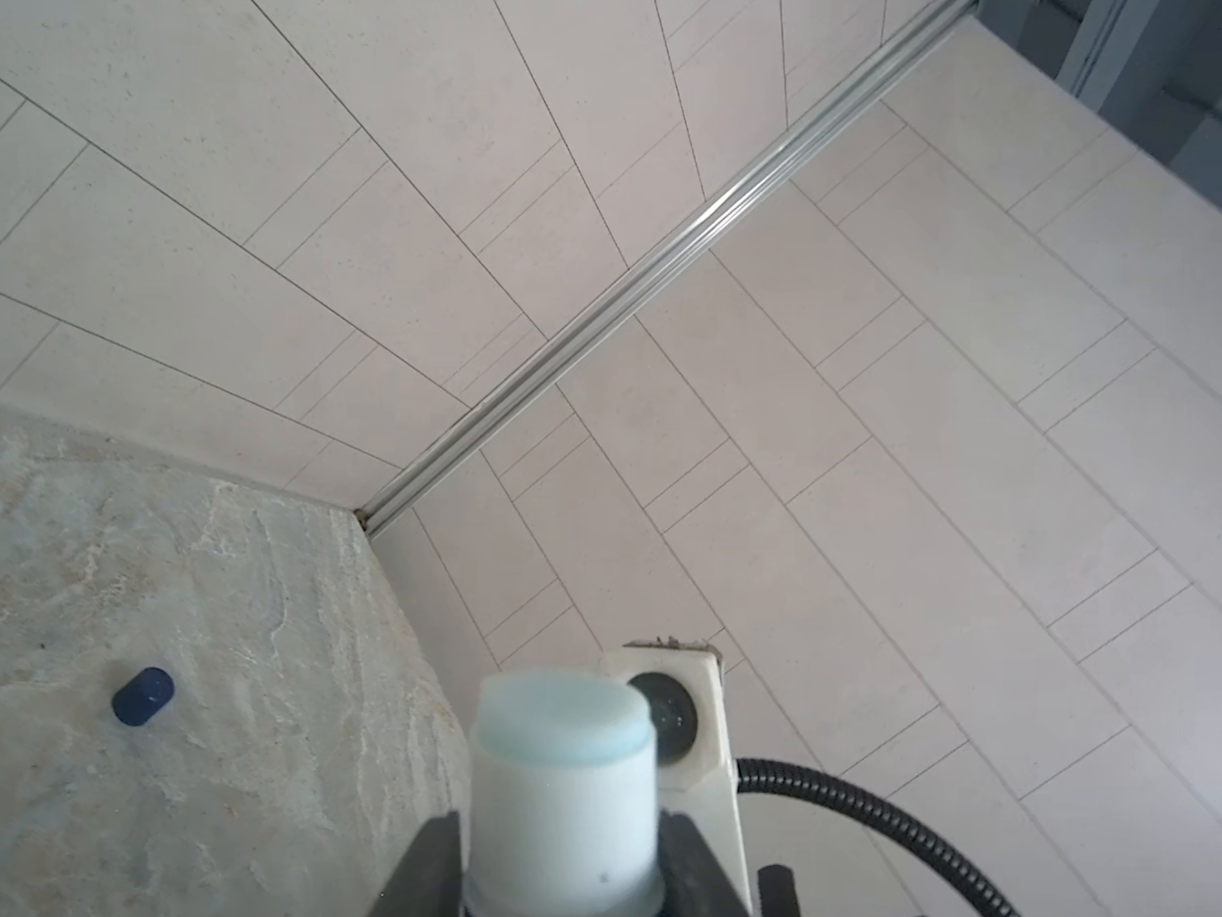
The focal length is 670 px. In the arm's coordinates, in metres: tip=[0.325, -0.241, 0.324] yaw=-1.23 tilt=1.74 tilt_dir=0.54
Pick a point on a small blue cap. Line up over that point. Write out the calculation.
Small blue cap: at (142, 694)
Where the gripper would land: below the picture
Offset right in the picture ≈ -0.057 m
Offset up in the picture ≈ 0.303 m
Picture right, in the arm's axes = (cos(yaw), sin(yaw)) = (cos(-1.23), sin(-1.23)) = (0.334, -0.942)
Picture up, in the arm's axes = (-sin(yaw), cos(yaw)) = (0.942, 0.334)
Move = offset right × picture right + offset up × picture up = -0.057 × (0.334, -0.942) + 0.303 × (0.942, 0.334) = (0.266, 0.155) m
Target = tip + move = (0.325, -0.241) + (0.266, 0.155) = (0.591, -0.086) m
Distance to move = √(0.266² + 0.155²) = 0.308 m
Lined up already (within 0.02 m)? 0.308 ≥ 0.02, so no
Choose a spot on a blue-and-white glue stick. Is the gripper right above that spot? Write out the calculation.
Blue-and-white glue stick: at (563, 792)
Where the gripper would land: below the picture
Offset right in the picture ≈ -0.016 m
Offset up in the picture ≈ -0.019 m (measured in the arm's xy plane; from this camera angle, the point appears above the landing spot)
Picture right, in the arm's axes = (cos(yaw), sin(yaw)) = (cos(-1.23), sin(-1.23)) = (0.334, -0.942)
Picture up, in the arm's axes = (-sin(yaw), cos(yaw)) = (0.942, 0.334)
Move = offset right × picture right + offset up × picture up = -0.016 × (0.334, -0.942) + (-0.019) × (0.942, 0.334) = (-0.023, 0.009) m
Target = tip + move = (0.325, -0.241) + (-0.023, 0.009) = (0.302, -0.232) m
Distance to move = √((-0.023)² + 0.009²) = 0.025 m
Lined up (within 0.02 m)? 0.025 ≥ 0.02, so no
